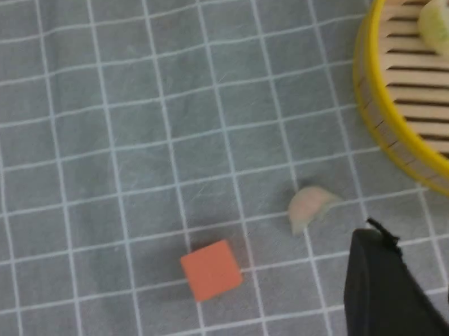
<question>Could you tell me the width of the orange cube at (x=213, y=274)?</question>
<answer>38 mm</answer>
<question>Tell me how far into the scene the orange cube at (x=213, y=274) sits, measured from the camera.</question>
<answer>374 mm</answer>
